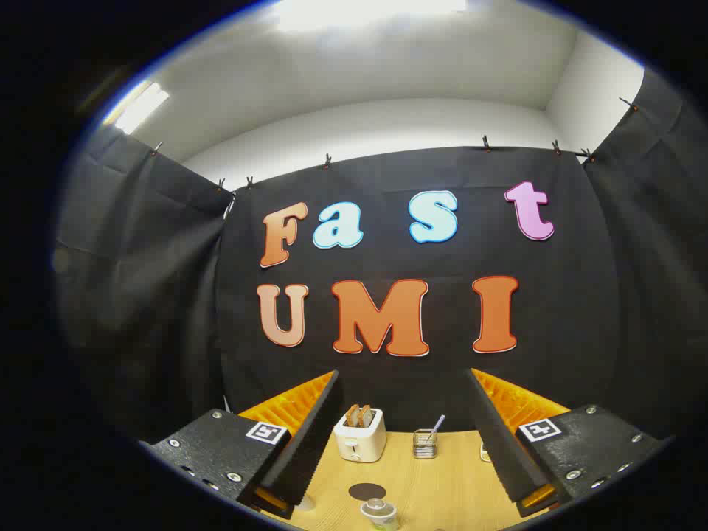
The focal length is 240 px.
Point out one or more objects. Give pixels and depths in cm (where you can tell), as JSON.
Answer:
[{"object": "small wire holder", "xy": [425, 443]}, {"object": "white toaster", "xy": [361, 435], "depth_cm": 50.2}, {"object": "wooden table", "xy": [442, 479]}, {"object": "cup", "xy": [304, 504]}, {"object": "dark round coaster", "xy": [366, 490]}]

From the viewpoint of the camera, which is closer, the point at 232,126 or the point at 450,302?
the point at 450,302

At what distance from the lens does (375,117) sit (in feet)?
5.055

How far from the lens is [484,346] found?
2.072 feet

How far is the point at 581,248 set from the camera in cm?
59.1

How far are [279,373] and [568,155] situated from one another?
179.4 centimetres

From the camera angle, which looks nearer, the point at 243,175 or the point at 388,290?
the point at 388,290

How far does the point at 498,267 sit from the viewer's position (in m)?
0.685

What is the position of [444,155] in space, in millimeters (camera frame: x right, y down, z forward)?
(365, -556, 899)

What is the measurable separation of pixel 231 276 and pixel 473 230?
111.3 centimetres

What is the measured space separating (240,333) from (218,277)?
14.33 inches

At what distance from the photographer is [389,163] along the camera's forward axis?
0.975 m

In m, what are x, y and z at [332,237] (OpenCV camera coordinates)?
(-0.085, -0.126, 0.938)

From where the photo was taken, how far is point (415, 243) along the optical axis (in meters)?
0.807

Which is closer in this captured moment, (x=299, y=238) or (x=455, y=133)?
(x=299, y=238)

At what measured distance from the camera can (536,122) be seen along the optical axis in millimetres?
1208

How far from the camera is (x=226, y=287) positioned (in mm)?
1104

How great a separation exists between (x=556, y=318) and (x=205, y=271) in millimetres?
1564
